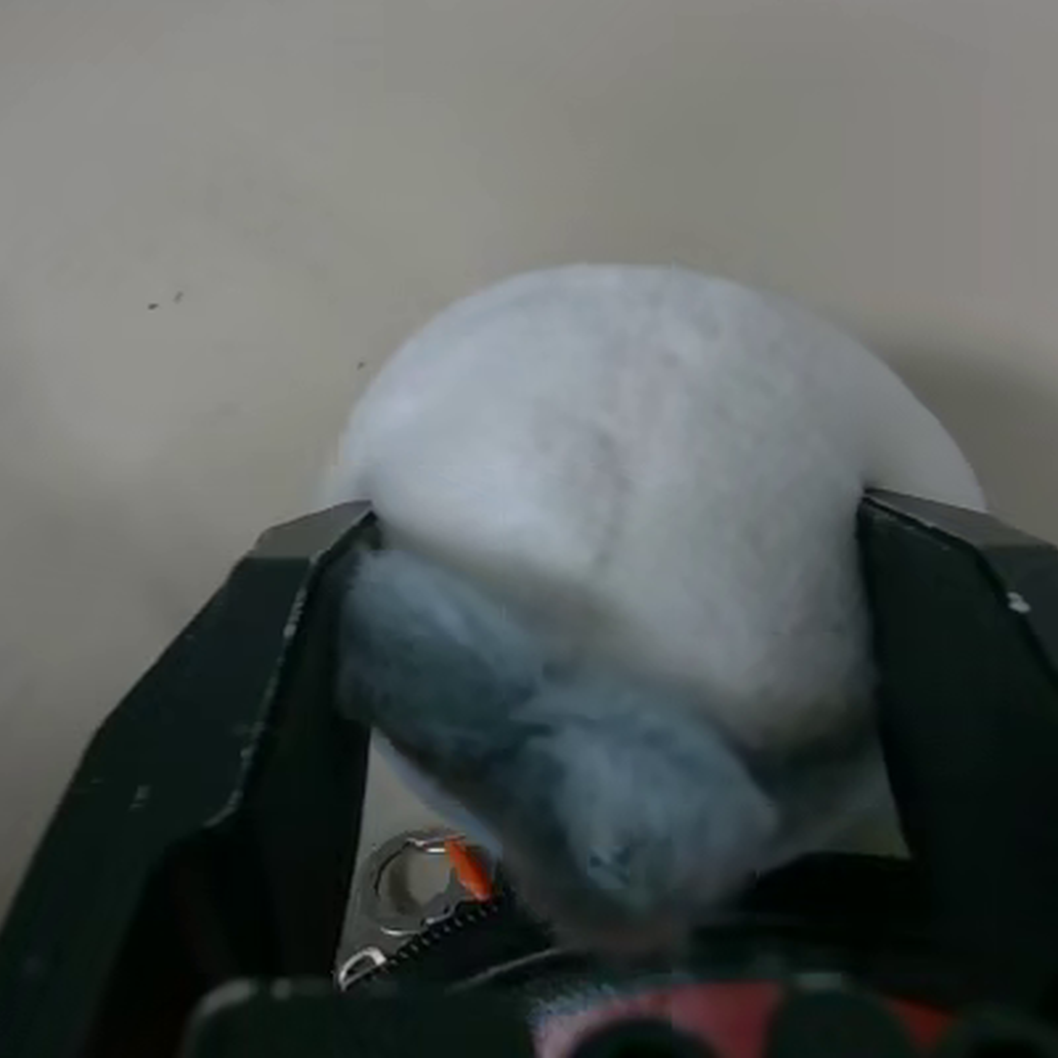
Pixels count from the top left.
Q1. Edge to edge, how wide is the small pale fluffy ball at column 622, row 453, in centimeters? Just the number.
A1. 5.7

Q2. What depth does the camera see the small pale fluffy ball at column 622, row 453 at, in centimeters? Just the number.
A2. 8.7

